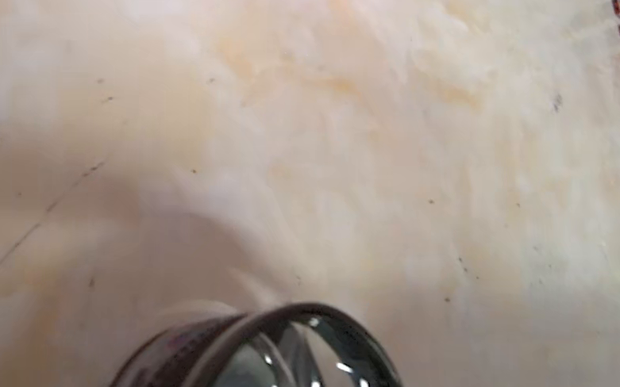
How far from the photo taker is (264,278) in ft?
0.564

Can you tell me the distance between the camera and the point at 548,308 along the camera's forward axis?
0.318 metres

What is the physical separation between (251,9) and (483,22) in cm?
19.5

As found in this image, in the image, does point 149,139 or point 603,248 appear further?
point 603,248

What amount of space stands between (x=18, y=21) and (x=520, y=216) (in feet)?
0.896

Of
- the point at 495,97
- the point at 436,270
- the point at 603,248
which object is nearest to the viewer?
the point at 436,270

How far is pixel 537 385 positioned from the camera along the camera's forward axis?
289 millimetres

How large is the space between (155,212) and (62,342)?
4.0cm

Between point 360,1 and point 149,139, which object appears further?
point 360,1

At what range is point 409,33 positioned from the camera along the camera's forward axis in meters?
0.271

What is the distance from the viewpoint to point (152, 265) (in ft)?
0.468

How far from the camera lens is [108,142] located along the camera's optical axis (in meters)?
0.139

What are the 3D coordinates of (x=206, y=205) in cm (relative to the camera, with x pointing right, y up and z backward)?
(-3.2, -0.3, -16.0)

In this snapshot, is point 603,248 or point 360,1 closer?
point 360,1

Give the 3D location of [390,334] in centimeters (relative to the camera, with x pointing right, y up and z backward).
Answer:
(2.8, -4.9, -21.3)

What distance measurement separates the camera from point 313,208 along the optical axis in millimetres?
195

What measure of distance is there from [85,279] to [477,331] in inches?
7.36

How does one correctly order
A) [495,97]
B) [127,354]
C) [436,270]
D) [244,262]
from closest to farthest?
1. [127,354]
2. [244,262]
3. [436,270]
4. [495,97]

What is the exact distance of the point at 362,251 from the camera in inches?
8.30

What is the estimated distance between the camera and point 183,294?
0.486 ft

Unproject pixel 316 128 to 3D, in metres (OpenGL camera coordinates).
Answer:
(0.001, 0.024, -0.205)

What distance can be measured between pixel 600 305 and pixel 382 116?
0.727 feet

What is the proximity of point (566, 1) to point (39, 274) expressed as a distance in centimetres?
46.9
